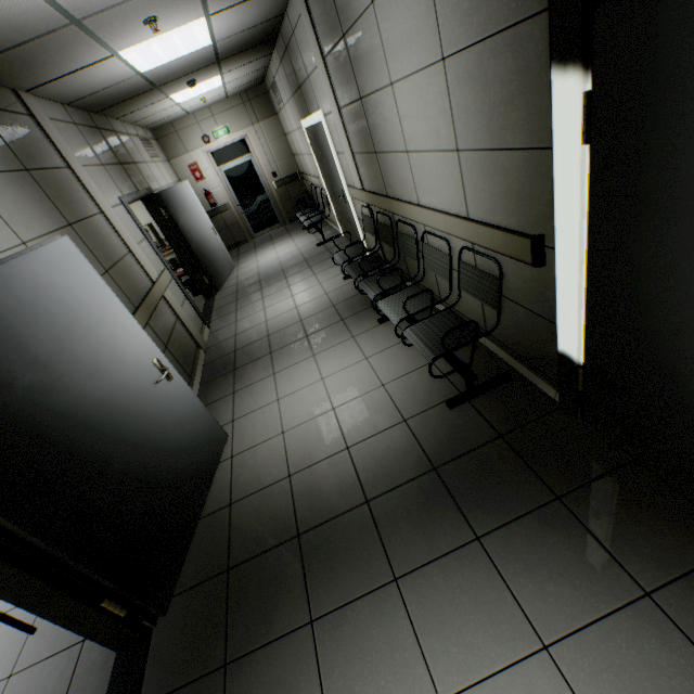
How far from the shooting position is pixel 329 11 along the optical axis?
3.18 metres

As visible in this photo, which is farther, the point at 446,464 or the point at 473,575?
the point at 446,464

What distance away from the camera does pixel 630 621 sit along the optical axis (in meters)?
1.45

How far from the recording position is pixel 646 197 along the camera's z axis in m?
1.25

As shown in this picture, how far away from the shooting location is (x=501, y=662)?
1.49 meters

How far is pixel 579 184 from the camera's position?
1479 millimetres

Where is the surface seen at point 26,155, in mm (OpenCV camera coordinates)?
(-2833, -1692, 3068)

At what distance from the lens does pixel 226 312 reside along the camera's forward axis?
614cm

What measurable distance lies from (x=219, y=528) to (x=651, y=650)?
2.44m

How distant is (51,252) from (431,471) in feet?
9.03

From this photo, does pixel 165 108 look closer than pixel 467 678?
No

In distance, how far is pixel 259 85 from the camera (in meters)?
8.66

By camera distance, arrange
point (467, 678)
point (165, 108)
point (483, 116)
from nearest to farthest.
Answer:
point (467, 678) → point (483, 116) → point (165, 108)

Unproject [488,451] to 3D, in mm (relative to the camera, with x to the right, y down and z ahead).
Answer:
(934, 690, 2289)

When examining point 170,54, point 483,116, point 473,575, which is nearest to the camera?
point 473,575

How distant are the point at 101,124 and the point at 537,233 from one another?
645 cm

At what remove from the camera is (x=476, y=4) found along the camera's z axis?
1612 mm

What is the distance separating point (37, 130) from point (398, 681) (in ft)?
17.2

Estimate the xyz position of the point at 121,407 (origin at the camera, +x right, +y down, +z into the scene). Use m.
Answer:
(-1.47, 0.39, 2.26)

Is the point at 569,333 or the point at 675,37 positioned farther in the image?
the point at 569,333

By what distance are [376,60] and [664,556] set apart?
363 centimetres

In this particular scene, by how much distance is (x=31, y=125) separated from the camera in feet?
11.1

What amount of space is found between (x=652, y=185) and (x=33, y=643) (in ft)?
13.8
